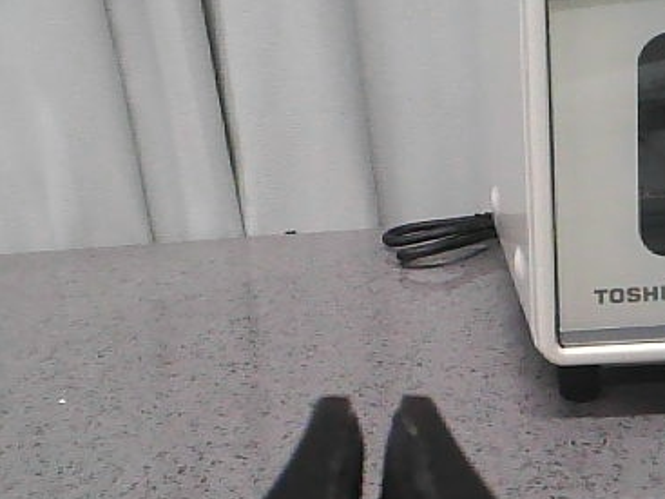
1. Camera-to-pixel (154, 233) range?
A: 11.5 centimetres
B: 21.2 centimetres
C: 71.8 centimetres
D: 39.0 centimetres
C: 71.8 centimetres
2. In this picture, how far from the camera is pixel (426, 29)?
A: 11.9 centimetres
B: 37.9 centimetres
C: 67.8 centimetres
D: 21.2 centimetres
C: 67.8 centimetres
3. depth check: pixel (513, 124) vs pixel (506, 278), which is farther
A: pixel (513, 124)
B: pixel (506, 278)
B: pixel (506, 278)
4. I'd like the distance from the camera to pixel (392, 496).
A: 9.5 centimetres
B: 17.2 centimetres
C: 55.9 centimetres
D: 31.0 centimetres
A: 9.5 centimetres
